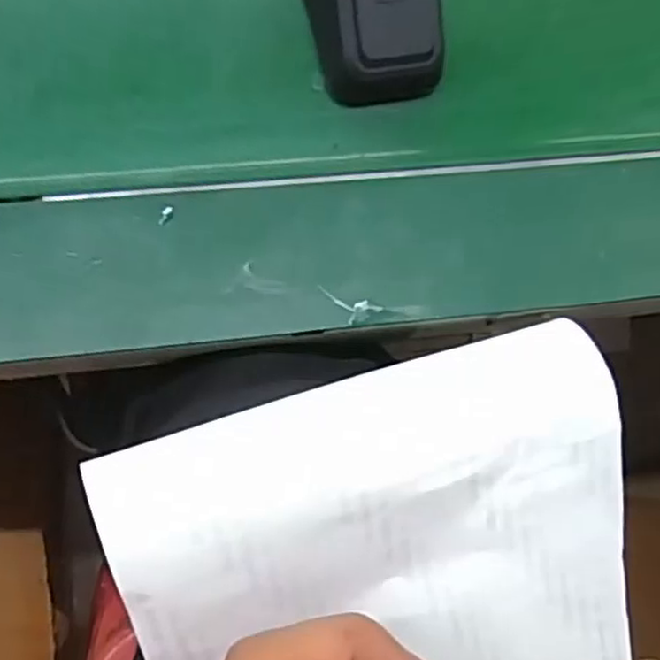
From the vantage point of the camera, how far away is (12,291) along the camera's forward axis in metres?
0.220

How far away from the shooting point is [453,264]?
0.242m

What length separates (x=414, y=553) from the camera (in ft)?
0.739

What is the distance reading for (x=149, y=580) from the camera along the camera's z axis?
7.46 inches

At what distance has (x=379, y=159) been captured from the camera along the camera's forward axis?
0.834ft

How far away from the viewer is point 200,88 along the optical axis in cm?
25.0

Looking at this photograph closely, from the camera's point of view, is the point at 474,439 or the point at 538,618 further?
the point at 538,618

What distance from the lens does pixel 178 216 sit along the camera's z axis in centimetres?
23.3

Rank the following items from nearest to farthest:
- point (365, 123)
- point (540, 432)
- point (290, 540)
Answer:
point (290, 540) → point (540, 432) → point (365, 123)

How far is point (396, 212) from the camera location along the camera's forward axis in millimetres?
243

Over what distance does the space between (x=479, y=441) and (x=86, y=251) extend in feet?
0.459

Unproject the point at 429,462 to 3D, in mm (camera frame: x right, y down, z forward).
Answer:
(31, 41, 217)

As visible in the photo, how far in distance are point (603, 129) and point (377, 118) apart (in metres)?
0.086

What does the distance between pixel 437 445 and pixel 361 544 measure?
0.039 meters

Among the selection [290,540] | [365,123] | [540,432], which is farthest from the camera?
[365,123]

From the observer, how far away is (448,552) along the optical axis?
0.230 m

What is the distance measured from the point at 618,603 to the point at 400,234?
15.7cm

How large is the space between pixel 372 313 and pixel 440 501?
66 mm

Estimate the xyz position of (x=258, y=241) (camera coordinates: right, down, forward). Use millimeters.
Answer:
(-24, -30, 236)

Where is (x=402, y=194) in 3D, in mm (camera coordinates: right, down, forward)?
(25, -46, 244)

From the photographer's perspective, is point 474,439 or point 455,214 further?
point 455,214

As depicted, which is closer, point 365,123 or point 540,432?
point 540,432

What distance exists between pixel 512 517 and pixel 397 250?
0.098 meters
